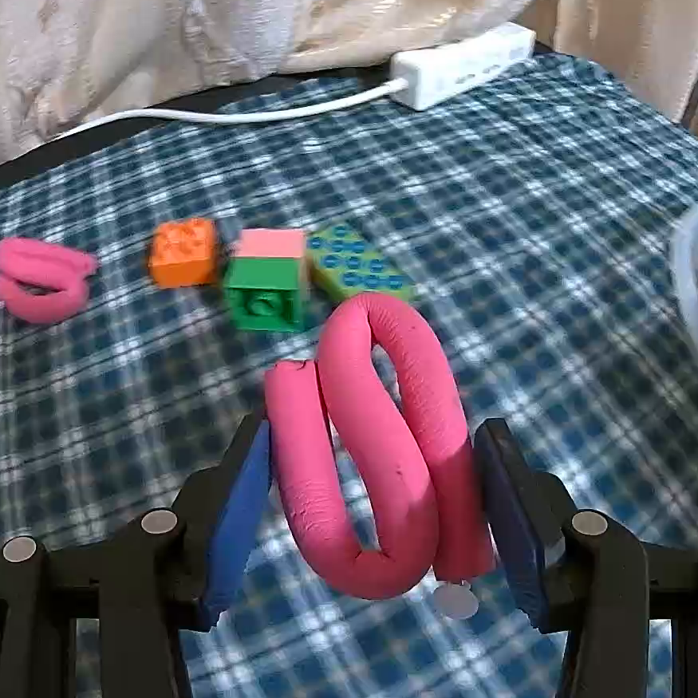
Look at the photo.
To centre the orange block at 181,260, which direction would be counterproductive to pan, right or left?

Right.

Moving straight at a fixed speed, which of the orange block at 181,260 or the pink foam curler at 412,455 would take the camera fewer seconds to touch?

The pink foam curler.

Suppose a radar at the camera lens pinged once. Would the echo off the pink foam curler arrive before the echo off the orange block at 181,260?

Yes.

Suppose the image is rotated so its right edge becomes the top edge. Would the pink foam curler be below or above the orange block at 181,260?

Above.

Which side of the image has the plaid cloth at 554,177 in it, left or right?

Right.

